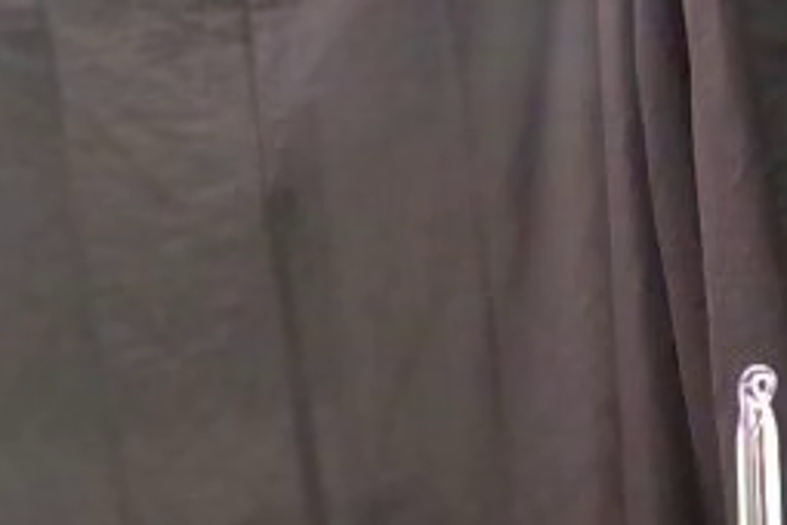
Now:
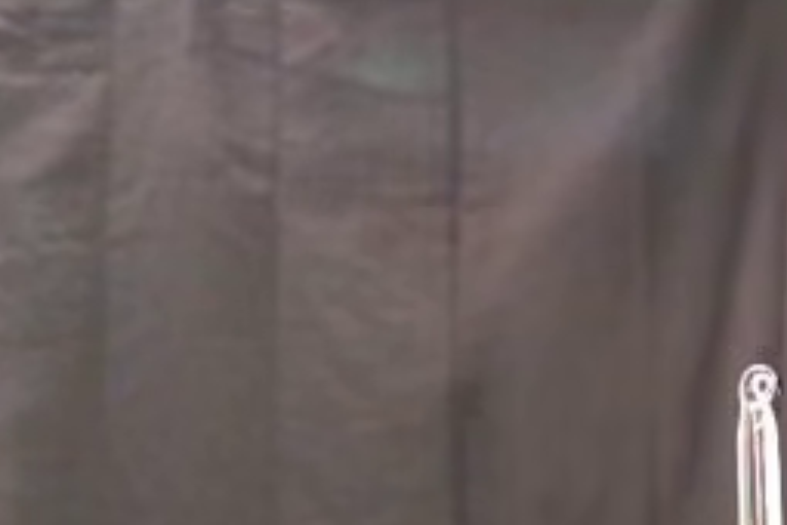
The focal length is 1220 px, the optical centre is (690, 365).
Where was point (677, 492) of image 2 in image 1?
[512, 281]
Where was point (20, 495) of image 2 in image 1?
out of view
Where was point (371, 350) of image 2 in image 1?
[174, 165]
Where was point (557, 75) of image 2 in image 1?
out of view
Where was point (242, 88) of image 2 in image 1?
out of view
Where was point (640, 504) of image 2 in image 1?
[476, 297]
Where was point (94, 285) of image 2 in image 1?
out of view
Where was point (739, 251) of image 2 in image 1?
[550, 29]
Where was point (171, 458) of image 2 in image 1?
out of view
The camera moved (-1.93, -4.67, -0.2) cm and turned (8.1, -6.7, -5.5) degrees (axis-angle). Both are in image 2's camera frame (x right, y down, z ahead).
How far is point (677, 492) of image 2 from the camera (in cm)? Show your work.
In image 1: (512, 281)
Lens distortion: small
Without the rotation = (512, 281) rotated by (-8.1, 6.7, 5.5) degrees = (656, 444)
Shift in y = 444 - 492 = -48 px
Pixels from centre = 444 - 365 = 79 px
Depth = (focal length × move down - pixels from centre × move ahead) / shift = (1220 × (-4.67) - 79 × (-0.2)) / (-48) = (-5697.4 - (-15.8)) / (-48) = -5681.6 / (-48) = 118.4 cm
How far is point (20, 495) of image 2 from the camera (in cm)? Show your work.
In image 1: out of view, so can't triangulate
Depth by eye ≈ 121.2 cm
